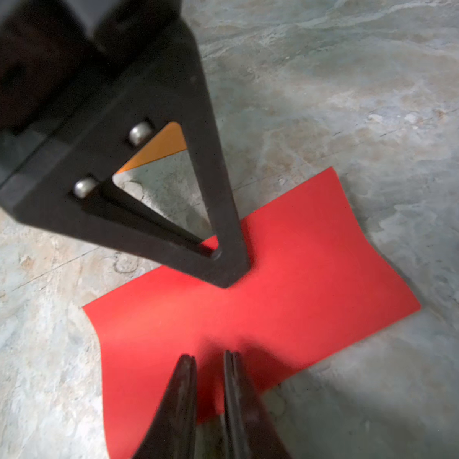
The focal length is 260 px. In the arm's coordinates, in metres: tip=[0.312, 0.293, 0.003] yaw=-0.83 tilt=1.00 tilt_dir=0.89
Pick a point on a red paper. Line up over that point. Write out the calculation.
Red paper: pixel (318, 293)
Spot straight below the gripper: (207, 373)
Error right in the image ≈ 0.044 m
Error up in the image ≈ 0.026 m
Image right, in the arm's axes = (cos(yaw), sin(yaw)) = (cos(-0.83), sin(-0.83)) = (0.675, -0.738)
Image up, in the arm's axes = (-sin(yaw), cos(yaw)) = (0.738, 0.675)
Move = error right * image right + error up * image up = 0.044 * (0.675, -0.738) + 0.026 * (0.738, 0.675) = (0.049, -0.015) m
Target = tip + move = (0.312, 0.293) + (0.049, -0.015) = (0.361, 0.278) m
Length of the move = sqrt(0.049^2 + (-0.015)^2) = 0.051 m
Lined up to begin with (within 0.02 m)? 0.051 >= 0.02, so no
